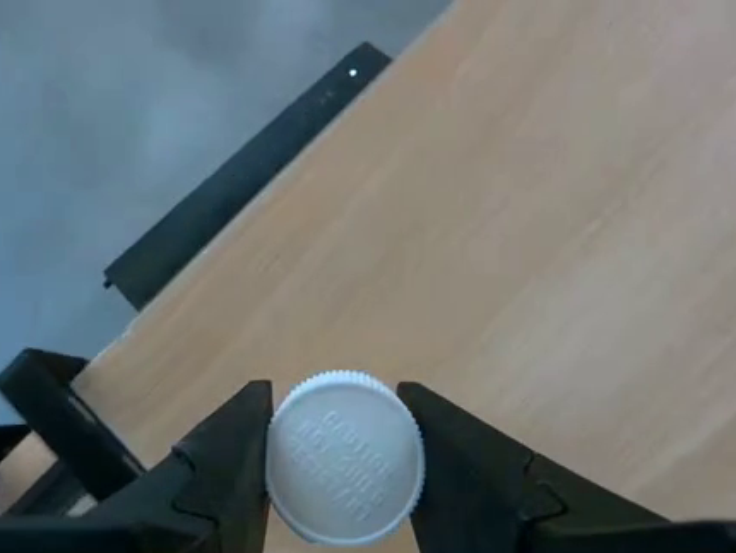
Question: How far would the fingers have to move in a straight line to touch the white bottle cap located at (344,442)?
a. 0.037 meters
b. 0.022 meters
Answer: b

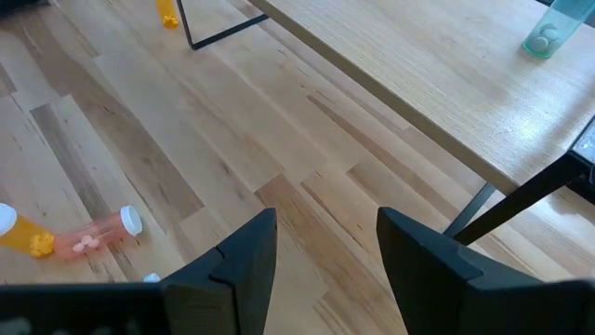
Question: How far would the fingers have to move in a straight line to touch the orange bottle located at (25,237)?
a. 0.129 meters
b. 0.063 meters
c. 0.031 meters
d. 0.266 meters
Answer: d

